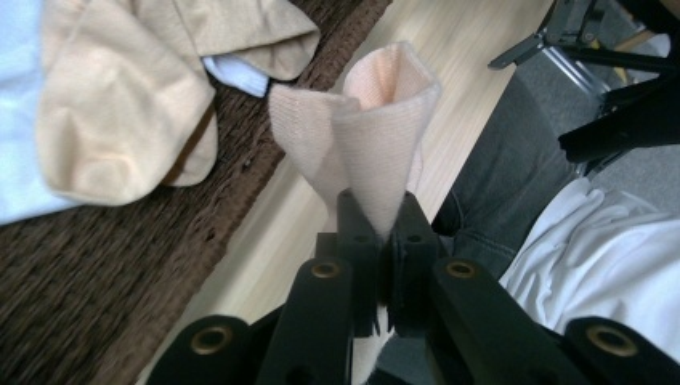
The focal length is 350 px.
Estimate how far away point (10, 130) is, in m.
0.209
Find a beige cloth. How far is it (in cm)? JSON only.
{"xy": [125, 127], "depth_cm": 21.1}
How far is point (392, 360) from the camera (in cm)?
40.4
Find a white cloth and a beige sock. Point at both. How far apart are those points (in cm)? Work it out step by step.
White cloth: pixel (595, 267), depth: about 36.3 cm
Beige sock: pixel (125, 100), depth: about 20.8 cm
Difference across the image: about 42.0 cm
Depth difference = 36.3 - 20.8 = 15.5 cm
Distance = sqrt(difference across the image^2 + depth difference^2) = sqrt(42.0^2 + 15.5^2) = 44.8 cm
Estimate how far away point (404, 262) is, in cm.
8.0
